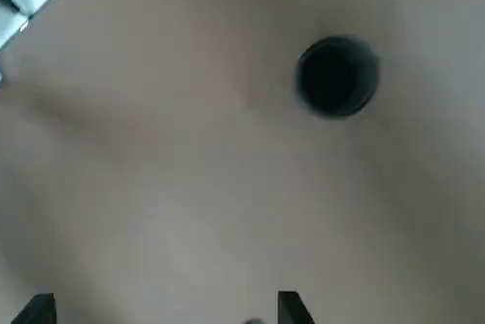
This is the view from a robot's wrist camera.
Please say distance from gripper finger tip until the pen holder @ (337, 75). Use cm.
Something like 41.8 cm.
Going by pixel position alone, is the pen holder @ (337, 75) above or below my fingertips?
In the 2D image, the pen holder @ (337, 75) is above the fingertips.
